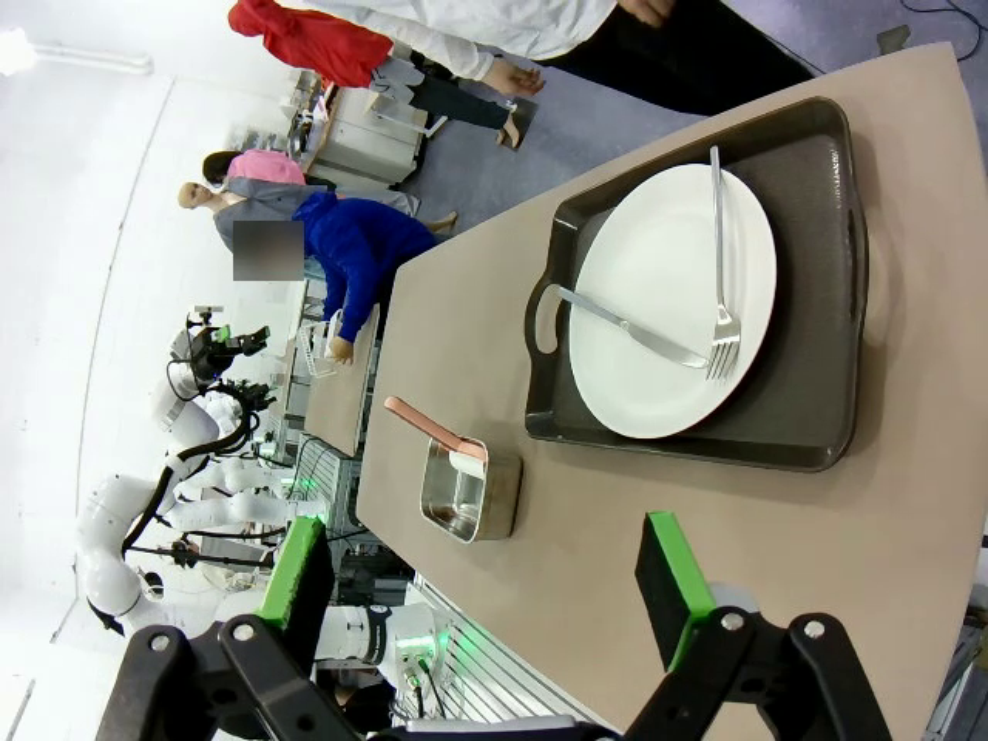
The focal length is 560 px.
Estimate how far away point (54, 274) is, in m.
3.62
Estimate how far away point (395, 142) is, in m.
4.28
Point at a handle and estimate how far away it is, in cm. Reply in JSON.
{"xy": [451, 440], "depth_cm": 69.8}
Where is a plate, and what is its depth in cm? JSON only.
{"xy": [650, 263], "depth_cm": 52.8}
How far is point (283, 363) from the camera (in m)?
4.49
